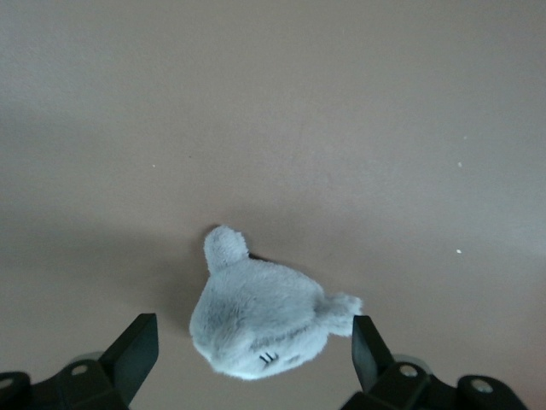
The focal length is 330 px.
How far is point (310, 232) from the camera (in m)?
0.270
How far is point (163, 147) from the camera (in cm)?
22.7
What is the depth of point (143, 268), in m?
0.236
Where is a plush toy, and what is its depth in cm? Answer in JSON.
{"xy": [264, 319], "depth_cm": 20.6}
